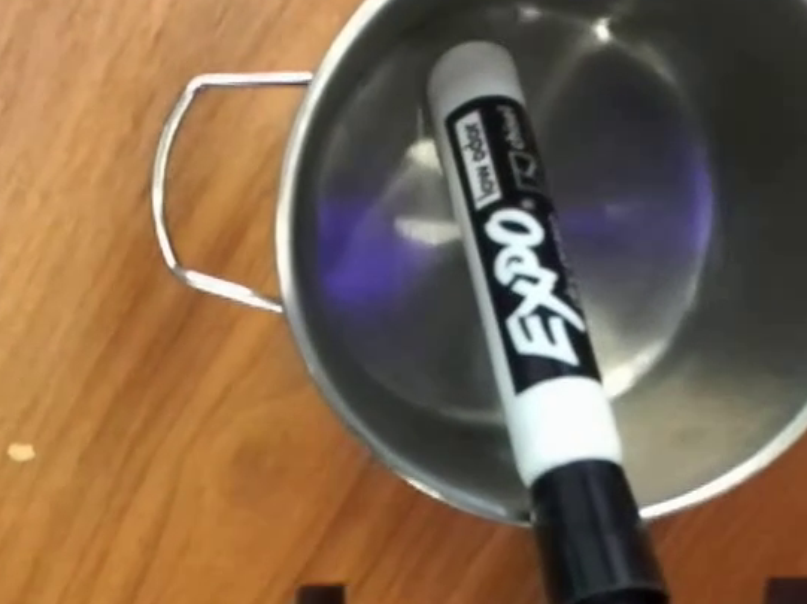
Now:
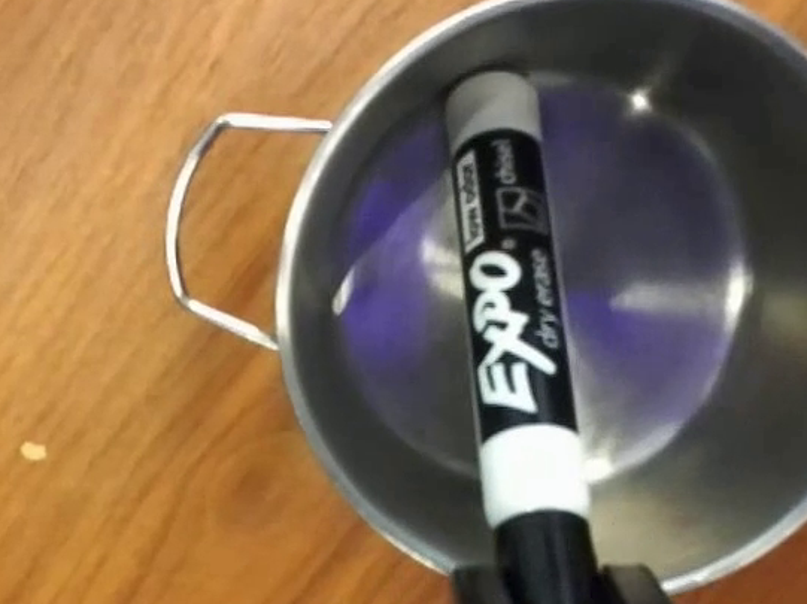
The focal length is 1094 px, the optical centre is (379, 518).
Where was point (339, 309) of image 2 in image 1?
[320, 266]
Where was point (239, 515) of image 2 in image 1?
[238, 489]
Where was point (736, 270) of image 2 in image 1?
[704, 182]
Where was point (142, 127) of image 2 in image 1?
[92, 106]
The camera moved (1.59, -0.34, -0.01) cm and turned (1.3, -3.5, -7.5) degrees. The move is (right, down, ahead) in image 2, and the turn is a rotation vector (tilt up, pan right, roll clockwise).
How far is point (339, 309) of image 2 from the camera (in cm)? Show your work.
In image 1: (320, 266)
Lens distortion: small
Without the rotation = (320, 266) rotated by (-1.3, 3.5, 7.5) degrees = (418, 291)
Disparity in x = 418 - 339 = 79 px
Pixels from centre = 418 - 379 = 39 px
Depth = (focal length * move right - pixels from centre * move ahead) / disparity = (1094 * 1.59 - 39 * (-0.01)) / 79 = (1739.46 - (-0.39)) / 79 = 1739.85 / 79 = 22.0 cm
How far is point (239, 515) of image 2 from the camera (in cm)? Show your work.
In image 1: (238, 489)
Lens distortion: small
Without the rotation = (238, 489) rotated by (-1.3, 3.5, 7.5) degrees = (309, 500)
Disparity in x = 309 - 239 = 70 px
Pixels from centre = 309 - 379 = -70 px
Depth = (focal length * move right - pixels from centre * move ahead) / disparity = (1094 * 1.59 - (-70) * (-0.01)) / 70 = (1739.46 - 0.7) / 70 = 1738.76 / 70 = 24.8 cm
